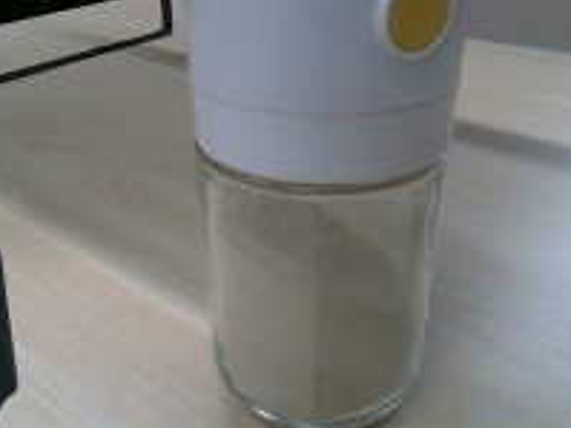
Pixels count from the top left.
How far is it from the surface at (357, 320) over to the surface at (185, 415)? Roughly is fine. Use a full sentence. The surface at (357, 320) and the surface at (185, 415) are 7 cm apart.
From where the camera sits, does the white cap located at (325, 153) lie nearer than the surface at (185, 415)? Yep.
What distance separates the surface at (133, 156) from the camera? Roughly is fine. Use a full sentence. The surface at (133, 156) sits 36 cm from the camera.
How far back from the lens is the surface at (136, 297)? Roughly is fine. Use a full sentence. The depth of the surface at (136, 297) is 25 cm.
the surface at (127, 156) further from lens than the surface at (357, 320) Yep.
